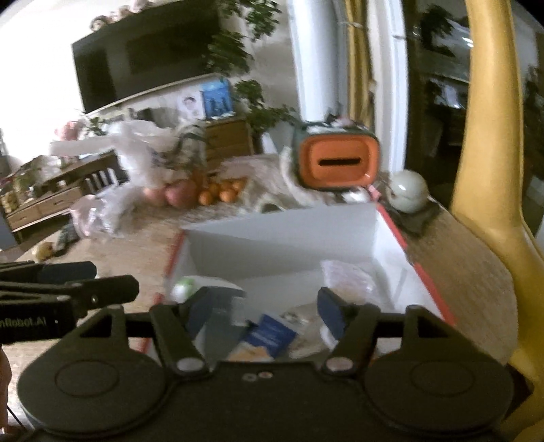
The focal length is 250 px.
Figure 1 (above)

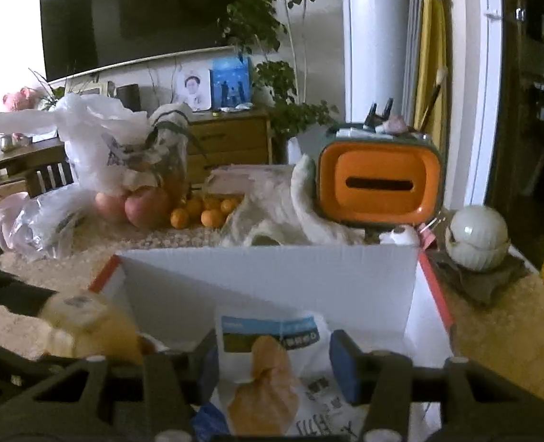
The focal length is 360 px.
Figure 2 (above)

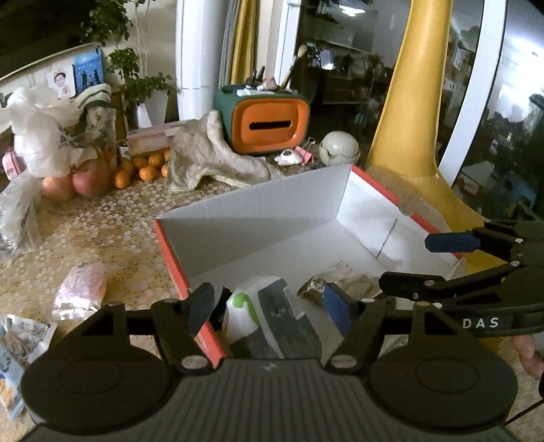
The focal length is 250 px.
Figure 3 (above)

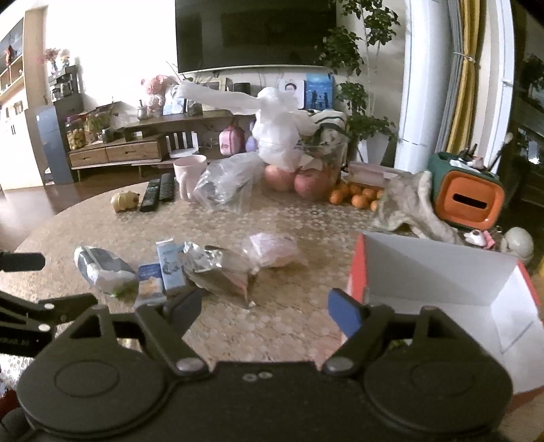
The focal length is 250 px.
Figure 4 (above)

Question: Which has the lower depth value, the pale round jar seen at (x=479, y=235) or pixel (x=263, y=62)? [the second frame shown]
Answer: the pale round jar seen at (x=479, y=235)

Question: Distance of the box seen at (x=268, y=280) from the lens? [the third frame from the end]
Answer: 0.31 metres

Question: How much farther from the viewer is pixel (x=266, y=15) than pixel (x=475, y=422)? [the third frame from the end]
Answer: 1.45 metres

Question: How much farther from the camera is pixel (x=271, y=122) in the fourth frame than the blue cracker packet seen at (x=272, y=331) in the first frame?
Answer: 0.19 metres

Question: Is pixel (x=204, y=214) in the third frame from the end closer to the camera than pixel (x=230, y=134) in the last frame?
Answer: yep

